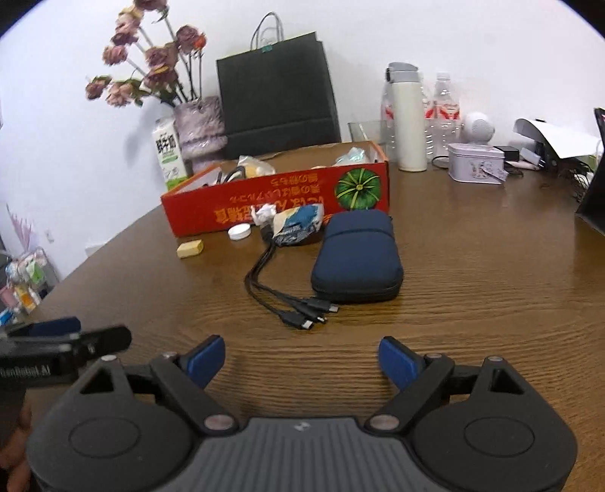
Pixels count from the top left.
How far from the white round cap at pixel [239, 231] is the navy zip-up fabric case at pixel [357, 257]? A rough figure will do. Roughly 19 cm in a straight line.
Given the white round cap at pixel [239, 231] and the navy zip-up fabric case at pixel [357, 257], return the one farther from the camera. The white round cap is farther.
What depth does the camera see the brown wood-grain worktop at pixel [473, 303] at? A rough figure will do. I'd estimate 19 cm.
What's the distance to the point at [132, 153] from the camera position? A rough figure will do. Looks like 75 cm.
The crumpled blue-and-white wrapper at pixel [299, 223] or the black paper bag at pixel [278, 91]: which one is farther away from the camera? The black paper bag, I'd say.
Order the white flask at pixel [407, 121] and the point at [204, 151] by distance to the camera: which is closest? The closer one is the white flask at pixel [407, 121].
how far away is the white flask at pixel [407, 121] from the silver tin at pixel [477, 163]
A rough figure will do. Straight line: 16 cm.
depth from camera for the small yellow block at pixel [190, 248]
A rough figure will do. About 33 cm from the camera.
